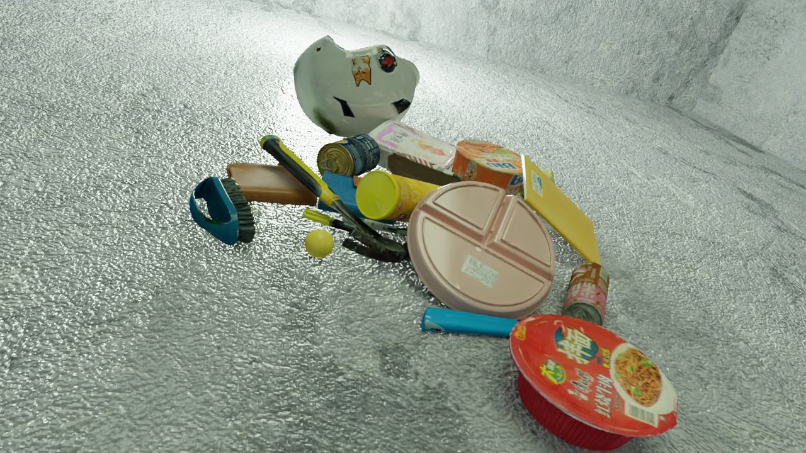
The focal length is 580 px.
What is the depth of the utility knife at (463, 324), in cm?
75.1
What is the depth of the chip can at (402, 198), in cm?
90.5
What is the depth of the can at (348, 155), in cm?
106.6
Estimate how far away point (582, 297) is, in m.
0.827
